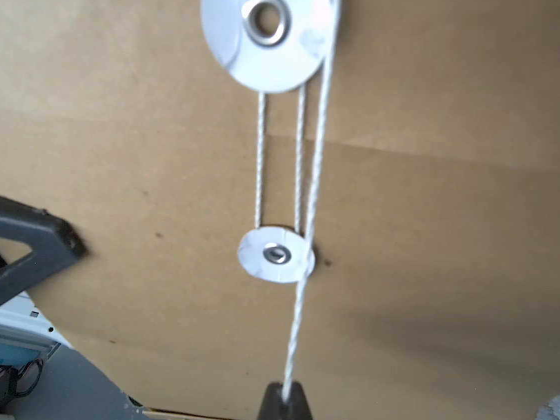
[request] Quick one: depth of pixel (400,131)? (in cm) Roughly is fine. Leave out the unit.
[reply] 7
[request] Estimate depth: pixel (237,332). (in cm) Roughly is fine. Leave out the unit.
[reply] 15
[request] From where the camera is, is pixel (404,158) the more distant one compared to pixel (525,307)?
[reply] no
[request] What's the range from the camera to pixel (301,216)? (in cm) Roughly is fine. Leave out the unit.
[reply] 10
[request] How far is pixel (257,201) from where the picture was taken? (in cm) Roughly is fine. Leave out the unit.
[reply] 10
[request] What's the depth of pixel (506,319) in this frame? (in cm) Roughly is fine. Leave out the unit.
[reply] 12
